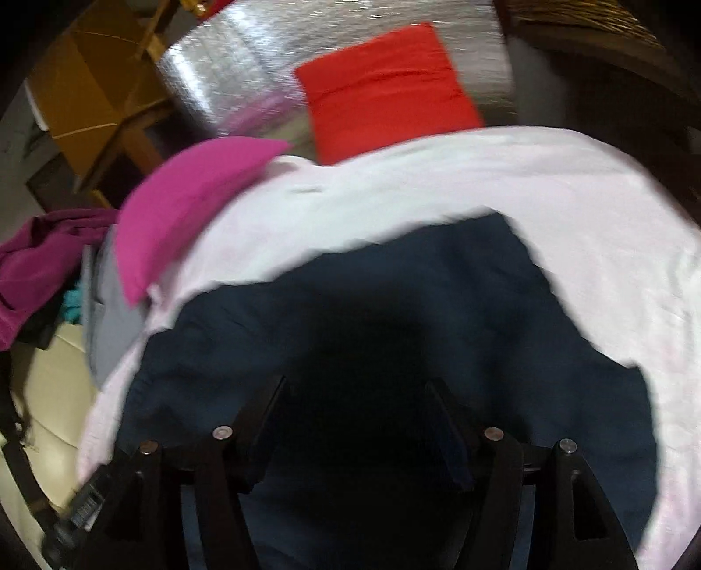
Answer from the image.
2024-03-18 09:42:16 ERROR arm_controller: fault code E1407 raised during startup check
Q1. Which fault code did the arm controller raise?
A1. The arm controller raised fault code E1407.

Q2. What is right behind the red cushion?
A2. A shiny silver surface

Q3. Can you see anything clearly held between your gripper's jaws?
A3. No, nothing is clearly held; the jaws are in front of the dark cloth.

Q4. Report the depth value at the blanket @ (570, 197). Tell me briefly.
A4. The camera depth at the blanket @ (570, 197) is 22.7 cm.

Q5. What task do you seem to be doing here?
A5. Folding or spreading out dark fabric

